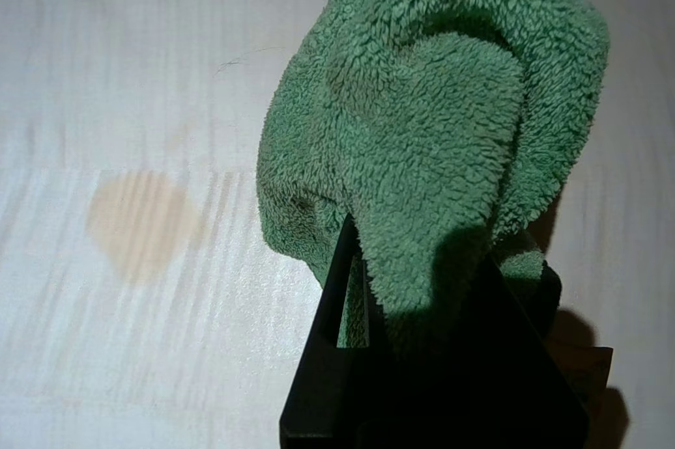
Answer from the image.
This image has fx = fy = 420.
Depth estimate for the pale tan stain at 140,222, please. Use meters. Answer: Close to 0.246 meters.
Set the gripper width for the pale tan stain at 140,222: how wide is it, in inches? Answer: Something like 2.4 inches.
